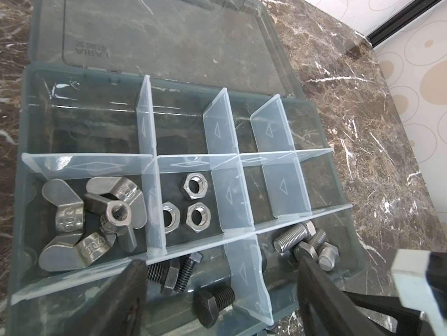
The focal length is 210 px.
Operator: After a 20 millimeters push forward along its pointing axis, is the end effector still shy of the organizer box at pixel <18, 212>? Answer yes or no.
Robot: yes
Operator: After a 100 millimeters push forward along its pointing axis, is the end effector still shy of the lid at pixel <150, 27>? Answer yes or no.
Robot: yes
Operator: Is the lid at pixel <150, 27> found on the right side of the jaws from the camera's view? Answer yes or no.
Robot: no
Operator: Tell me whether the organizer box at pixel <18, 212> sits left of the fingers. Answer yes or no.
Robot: yes
